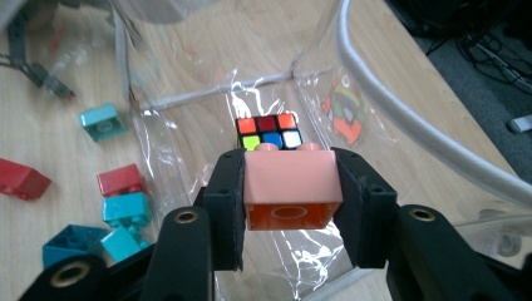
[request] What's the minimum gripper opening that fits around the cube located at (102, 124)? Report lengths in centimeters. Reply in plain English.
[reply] The real-world width of the cube located at (102, 124) is close to 3.4 cm.
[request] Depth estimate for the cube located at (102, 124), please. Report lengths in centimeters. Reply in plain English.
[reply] The camera sees the cube located at (102, 124) at a depth of 25.6 cm.
